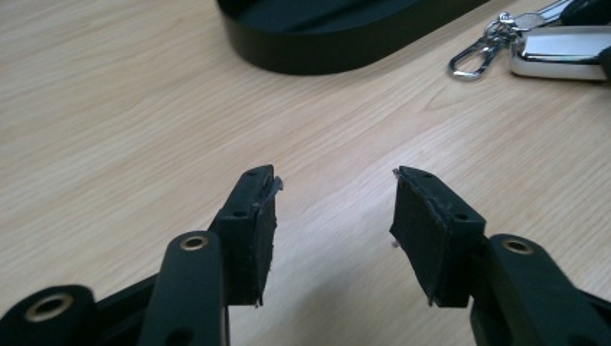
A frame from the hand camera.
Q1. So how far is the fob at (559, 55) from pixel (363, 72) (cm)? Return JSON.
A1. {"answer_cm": 11.2}

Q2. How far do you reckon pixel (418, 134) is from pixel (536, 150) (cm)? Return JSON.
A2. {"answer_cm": 5.7}

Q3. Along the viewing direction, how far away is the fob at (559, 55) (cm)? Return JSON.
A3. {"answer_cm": 18.0}

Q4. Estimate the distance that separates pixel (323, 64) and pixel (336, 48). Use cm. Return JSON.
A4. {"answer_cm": 1.3}

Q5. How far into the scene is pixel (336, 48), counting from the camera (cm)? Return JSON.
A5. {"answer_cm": 19.5}

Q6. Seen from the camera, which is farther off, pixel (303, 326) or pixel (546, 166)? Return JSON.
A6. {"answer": "pixel (546, 166)"}

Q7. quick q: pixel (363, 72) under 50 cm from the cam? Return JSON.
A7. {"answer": true}

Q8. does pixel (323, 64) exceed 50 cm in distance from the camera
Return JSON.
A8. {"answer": false}

